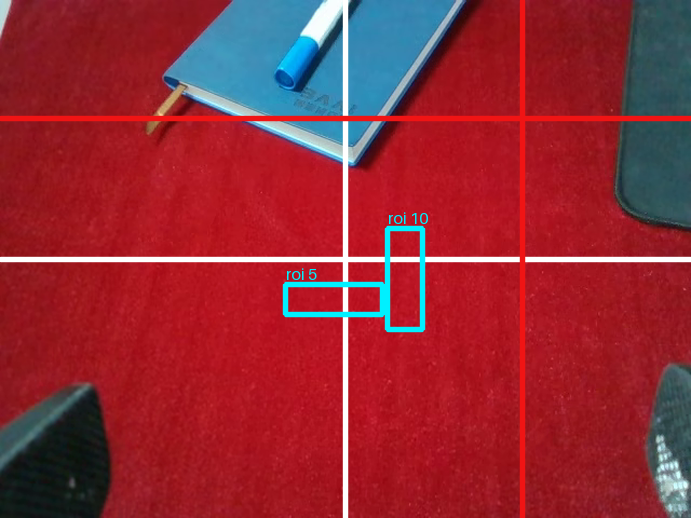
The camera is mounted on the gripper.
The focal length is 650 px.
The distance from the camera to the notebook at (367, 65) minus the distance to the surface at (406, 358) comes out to ten centimetres.
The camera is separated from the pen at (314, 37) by forty-seven centimetres.
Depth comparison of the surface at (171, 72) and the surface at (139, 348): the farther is the surface at (171, 72).
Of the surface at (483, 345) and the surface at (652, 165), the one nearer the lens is the surface at (483, 345).
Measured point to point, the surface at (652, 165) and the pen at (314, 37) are twenty-four centimetres apart.
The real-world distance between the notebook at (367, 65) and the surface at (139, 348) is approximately twenty-five centimetres.
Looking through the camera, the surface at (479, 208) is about forty-three centimetres away.
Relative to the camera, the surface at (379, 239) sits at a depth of forty-three centimetres.
